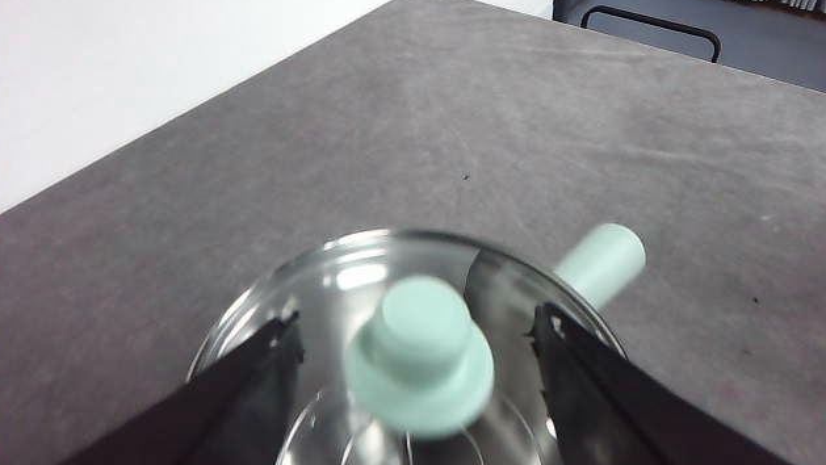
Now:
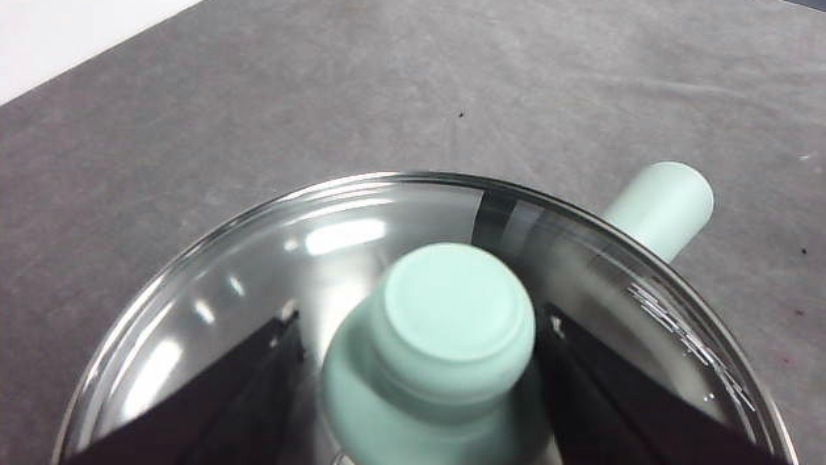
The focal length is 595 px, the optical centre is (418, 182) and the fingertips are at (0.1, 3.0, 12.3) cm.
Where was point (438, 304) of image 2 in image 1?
[414, 313]
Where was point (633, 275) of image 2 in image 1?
[568, 311]
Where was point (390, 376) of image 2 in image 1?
[384, 355]
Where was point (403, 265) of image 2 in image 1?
[394, 290]
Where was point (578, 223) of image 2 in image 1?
[531, 273]
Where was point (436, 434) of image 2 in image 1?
[413, 389]
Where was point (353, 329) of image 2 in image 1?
[363, 333]
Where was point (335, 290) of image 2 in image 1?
[358, 314]
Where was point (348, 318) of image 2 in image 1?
[361, 327]
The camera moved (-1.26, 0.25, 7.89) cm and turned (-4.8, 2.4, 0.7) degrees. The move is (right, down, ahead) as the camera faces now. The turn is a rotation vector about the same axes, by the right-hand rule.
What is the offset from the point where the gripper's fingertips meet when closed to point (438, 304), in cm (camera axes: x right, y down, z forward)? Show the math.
Match in image 1: (414, 313)
Lens distortion: small
With the camera's turn undone = (414, 313) rotated by (4.8, -2.4, -0.7) degrees = (391, 262)
Disparity in x = 391 − 438 = -47 px
Pixels from centre = 391 − 418 = -27 px
Depth = (focal length × move right − pixels from centre × move ahead) ÷ disparity = (595 × (-1.26) − (-27) × 7.89) ÷ (-47) = (-749.7 − (-213.03)) ÷ (-47) = -536.67 ÷ (-47) = 11.4 cm
Right of the camera = (x − centre x) × depth ÷ focal length = (438 − 418) × 11.4 ÷ 595 = 0.4 cm
Down from the camera = (y − centre y) × depth ÷ focal length = (304 − 182) × 11.4 ÷ 595 = 2.3 cm
Offset = (right, down, depth) − fingertips = (0.4, 2.3, 11.4) − (0.1, 3.0, 12.3) = (0.3, -0.7, -0.9) cm
If I closed now, would that point be between the fingertips? yes
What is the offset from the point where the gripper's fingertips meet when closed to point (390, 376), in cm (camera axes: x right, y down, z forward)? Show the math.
Match in image 1: (384, 355)
Lens distortion: small
With the camera's turn undone = (384, 355) rotated by (4.8, -2.4, -0.7) degrees = (362, 303)
Disparity in y = 303 − 376 = -73 px
Pixels from centre = 303 − 182 = 121 px
Depth = (focal length × move down − pixels from centre × move ahead) ÷ disparity = (595 × 0.25 − 121 × 7.89) ÷ (-73) = (148.75 − 954.69) ÷ (-73) = -805.94 ÷ (-73) = 11.0 cm
Right of the camera = (x − centre x) × depth ÷ focal length = (390 − 418) × 11.0 ÷ 595 = -0.5 cm
Down from the camera = (y − centre y) × depth ÷ focal length = (376 − 182) × 11.0 ÷ 595 = 3.6 cm
Offset = (right, down, depth) − fingertips = (-0.5, 3.6, 11.0) − (0.1, 3.0, 12.3) = (-0.6, 0.6, -1.3) cm
If I closed now, would that point be between the fingertips? yes
